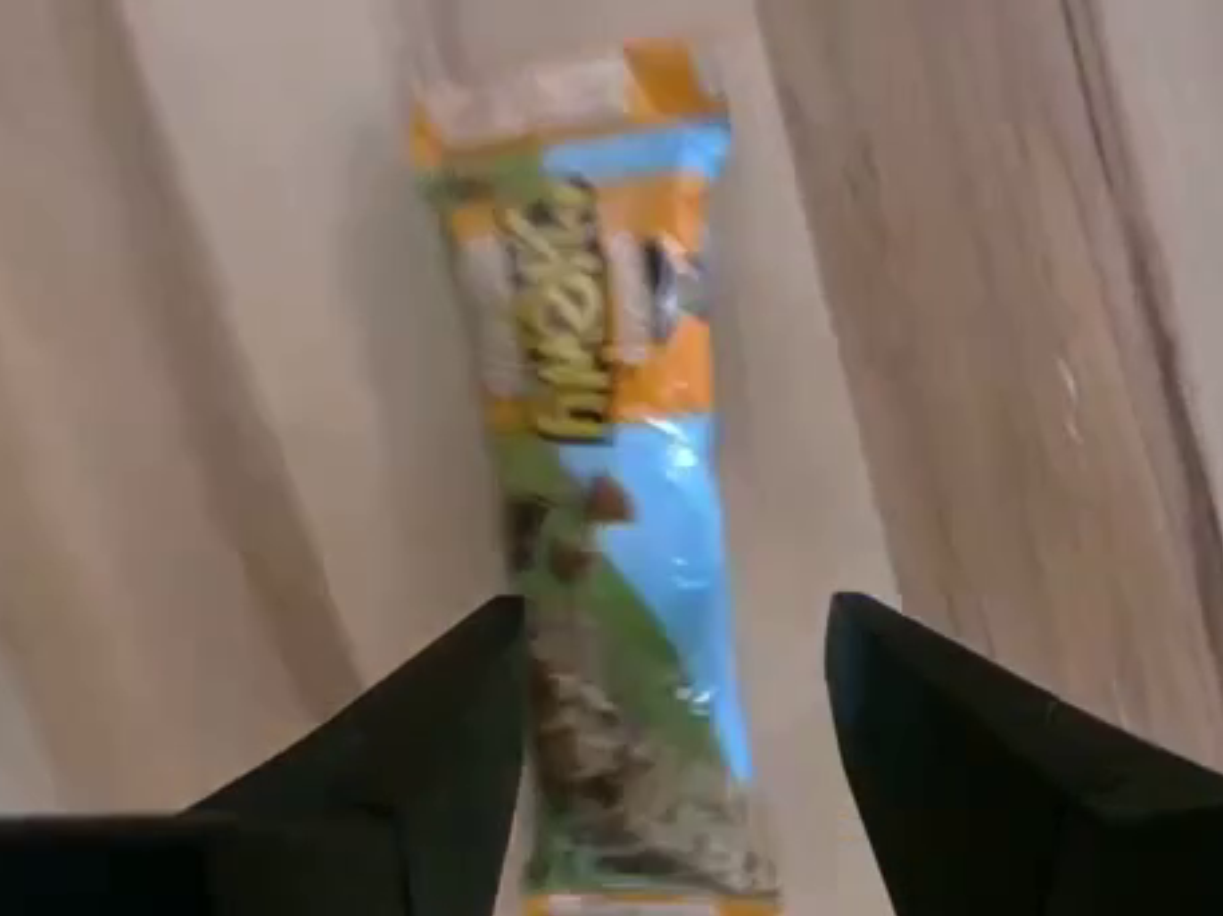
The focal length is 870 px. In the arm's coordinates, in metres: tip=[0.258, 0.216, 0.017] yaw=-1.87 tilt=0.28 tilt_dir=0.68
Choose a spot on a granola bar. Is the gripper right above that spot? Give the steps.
Granola bar: at (622, 504)
Going straight down, the gripper lands at: (691, 601)
Gap right in the picture ≈ -0.009 m
Gap up in the picture ≈ 0.013 m
Picture right, in the arm's axes = (cos(yaw), sin(yaw)) = (cos(-1.87), sin(-1.87)) = (-0.295, -0.956)
Picture up, in the arm's axes = (-sin(yaw), cos(yaw)) = (0.956, -0.295)
Move = gap right × picture right + gap up × picture up = -0.009 × (-0.295, -0.956) + 0.013 × (0.956, -0.295) = (0.015, 0.005) m
Target = tip + move = (0.258, 0.216) + (0.015, 0.005) = (0.273, 0.221) m
Distance to move = √(0.015² + 0.005²) = 0.016 m
Lined up (within 0.02 m)? 0.016 < 0.02, so yes
